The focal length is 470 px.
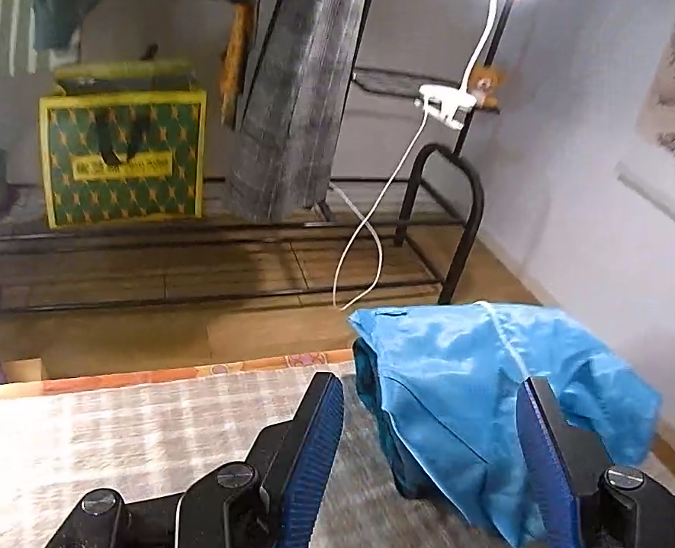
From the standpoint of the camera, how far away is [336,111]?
83.1 cm

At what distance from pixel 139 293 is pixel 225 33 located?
0.611 m

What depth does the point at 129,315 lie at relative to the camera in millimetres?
992

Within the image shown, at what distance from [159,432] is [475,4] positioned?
51.60 inches

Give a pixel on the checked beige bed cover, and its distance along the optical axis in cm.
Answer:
(45, 472), 36.8 cm

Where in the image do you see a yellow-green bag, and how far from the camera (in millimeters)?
[121, 160], 786 millimeters

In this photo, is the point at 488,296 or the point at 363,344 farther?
the point at 488,296

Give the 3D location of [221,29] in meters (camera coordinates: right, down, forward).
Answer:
(-0.271, -0.520, 0.901)

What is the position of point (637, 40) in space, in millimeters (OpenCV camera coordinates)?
(736, -609, 910)

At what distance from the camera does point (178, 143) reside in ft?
2.668

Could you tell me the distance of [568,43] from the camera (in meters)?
1.133

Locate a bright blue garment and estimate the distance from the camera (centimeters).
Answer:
(487, 396), 41.1 centimeters

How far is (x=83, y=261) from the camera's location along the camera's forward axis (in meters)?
1.077

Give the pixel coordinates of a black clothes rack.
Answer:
(286, 233)

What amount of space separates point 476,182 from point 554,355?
2.203 ft

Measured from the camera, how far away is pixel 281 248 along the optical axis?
1.295 m

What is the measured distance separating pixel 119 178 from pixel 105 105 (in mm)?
142

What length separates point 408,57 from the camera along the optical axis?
121.7 centimetres

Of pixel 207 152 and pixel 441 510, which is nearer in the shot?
pixel 441 510

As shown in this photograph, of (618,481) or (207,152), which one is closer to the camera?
(618,481)

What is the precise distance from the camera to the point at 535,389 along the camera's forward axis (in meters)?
0.103
